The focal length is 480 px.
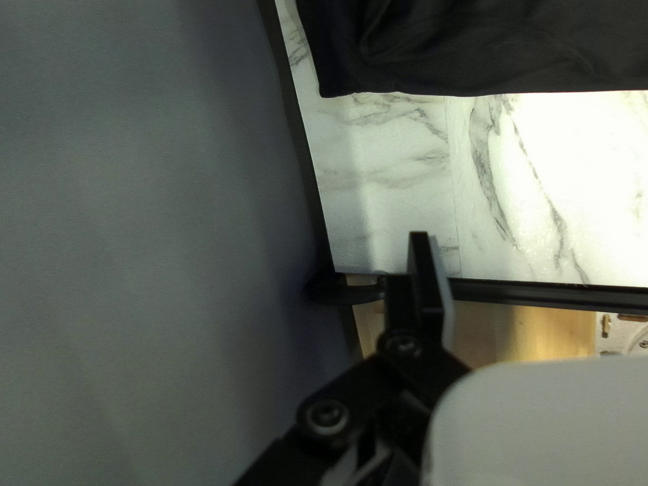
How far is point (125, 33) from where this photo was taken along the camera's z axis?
375mm

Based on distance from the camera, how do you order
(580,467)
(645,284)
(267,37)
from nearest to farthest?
(580,467) < (645,284) < (267,37)

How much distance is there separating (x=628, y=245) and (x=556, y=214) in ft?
0.231

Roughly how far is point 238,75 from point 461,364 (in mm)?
434

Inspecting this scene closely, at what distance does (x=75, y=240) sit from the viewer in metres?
0.348

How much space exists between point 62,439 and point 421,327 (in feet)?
1.086

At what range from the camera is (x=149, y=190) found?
395 mm

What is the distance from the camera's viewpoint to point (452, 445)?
65 mm

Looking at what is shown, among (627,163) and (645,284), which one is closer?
(627,163)

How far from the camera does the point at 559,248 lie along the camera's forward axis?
1.514 ft

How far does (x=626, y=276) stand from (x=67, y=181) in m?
0.477

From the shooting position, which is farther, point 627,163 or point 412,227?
point 412,227

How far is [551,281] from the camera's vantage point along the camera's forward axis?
1.574ft

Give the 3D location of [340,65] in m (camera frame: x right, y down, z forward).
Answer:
(0.017, -0.167, 0.462)

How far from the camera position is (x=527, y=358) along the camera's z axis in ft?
1.785

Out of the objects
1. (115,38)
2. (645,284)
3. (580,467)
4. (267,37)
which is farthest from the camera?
(267,37)

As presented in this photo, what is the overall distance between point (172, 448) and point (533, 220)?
390mm

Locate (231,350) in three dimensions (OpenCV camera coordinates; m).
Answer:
(-0.089, 0.106, 0.484)

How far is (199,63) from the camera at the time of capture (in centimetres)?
43.3

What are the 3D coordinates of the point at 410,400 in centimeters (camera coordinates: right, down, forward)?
(1.7, 3.1, 9.5)

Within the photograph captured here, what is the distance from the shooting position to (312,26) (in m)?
0.464

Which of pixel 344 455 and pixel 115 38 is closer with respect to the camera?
pixel 344 455

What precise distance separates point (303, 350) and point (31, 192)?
0.350m
